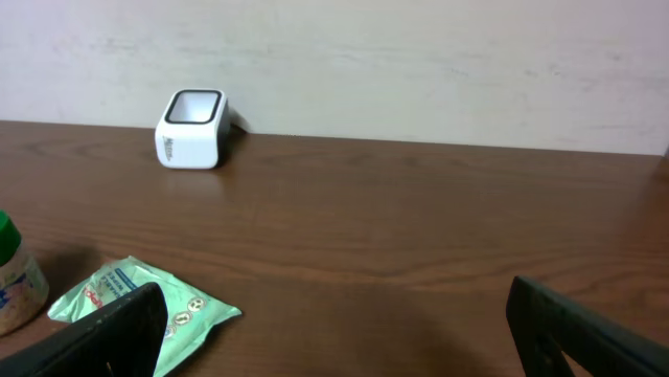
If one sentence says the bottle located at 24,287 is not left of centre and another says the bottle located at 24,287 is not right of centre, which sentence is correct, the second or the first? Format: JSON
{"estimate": "the second"}

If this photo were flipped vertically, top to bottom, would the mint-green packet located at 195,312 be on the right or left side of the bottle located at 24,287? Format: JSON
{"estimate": "right"}

